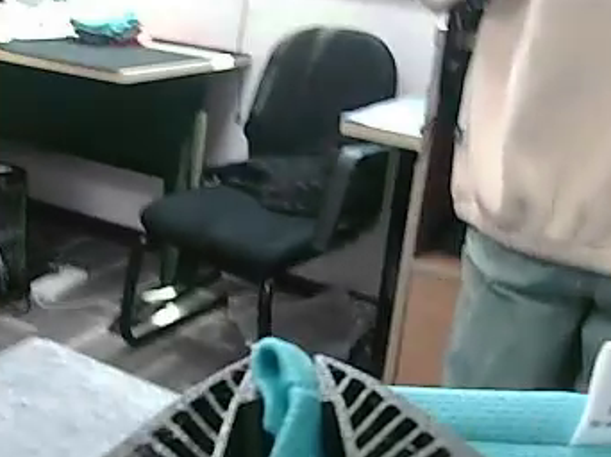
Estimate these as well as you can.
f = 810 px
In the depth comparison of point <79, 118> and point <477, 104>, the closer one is point <477, 104>.
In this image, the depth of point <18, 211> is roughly 2.1 m.
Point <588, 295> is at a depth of 0.9 m.
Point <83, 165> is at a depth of 2.4 m.
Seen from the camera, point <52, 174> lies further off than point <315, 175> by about 0.5 m.
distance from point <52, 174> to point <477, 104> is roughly 1.7 m
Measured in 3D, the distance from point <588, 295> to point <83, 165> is 1.8 m.
